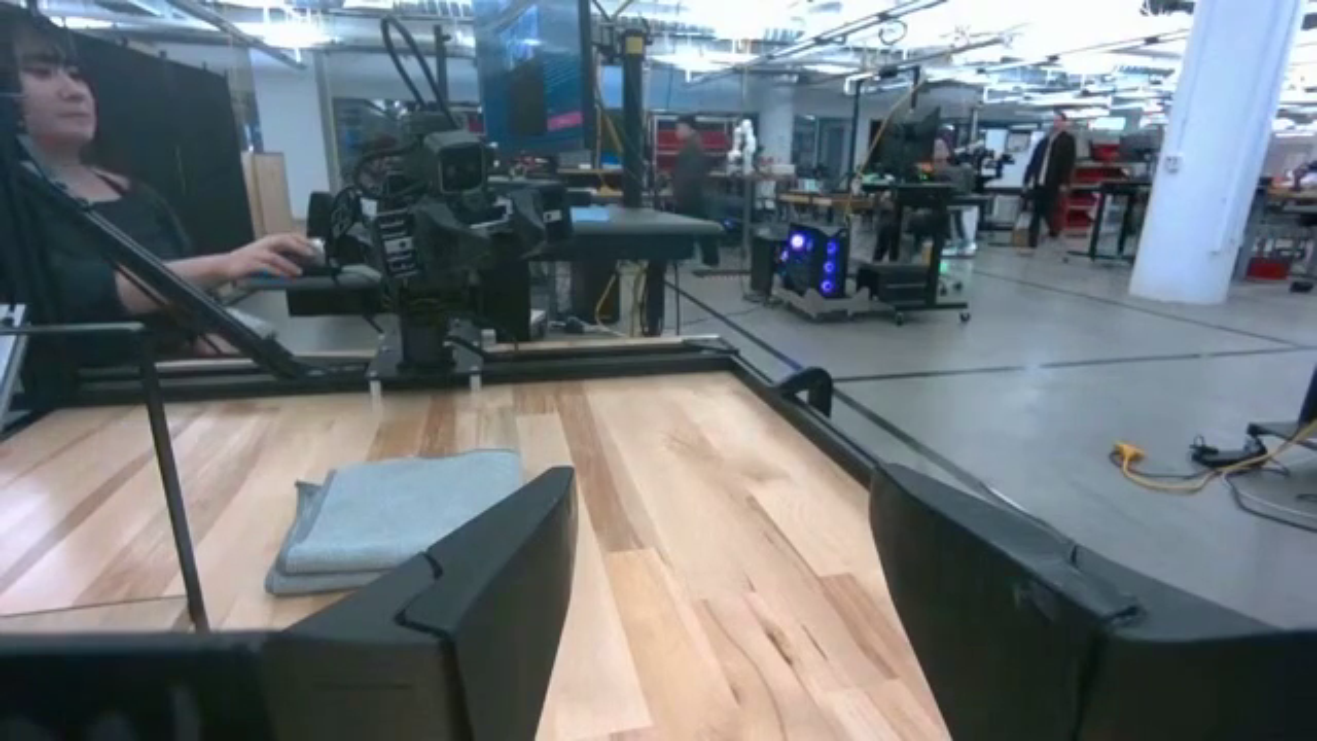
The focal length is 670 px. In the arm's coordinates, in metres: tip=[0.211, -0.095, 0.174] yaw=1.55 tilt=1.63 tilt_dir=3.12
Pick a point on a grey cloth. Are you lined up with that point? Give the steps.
Grey cloth: pixel (385, 505)
Where the gripper would land if it went straight down: below the image
Error right in the image ≈ -0.187 m
Error up in the image ≈ 0.319 m
Image right, in the arm's axes = (cos(yaw), sin(yaw)) = (cos(1.55), sin(1.55)) = (0.021, 1.000)
Image up, in the arm's axes = (-sin(yaw), cos(yaw)) = (-1.000, 0.021)
Move = error right × image right + error up × image up = -0.187 × (0.021, 1.000) + 0.319 × (-1.000, 0.021) = (-0.323, -0.180) m
Target = tip + move = (0.211, -0.095) + (-0.323, -0.180) = (-0.112, -0.275) m
Length of the move = √((-0.323)² + (-0.180)²) = 0.370 m
Lined up (within 0.02 m)? 0.370 ≥ 0.02, so no
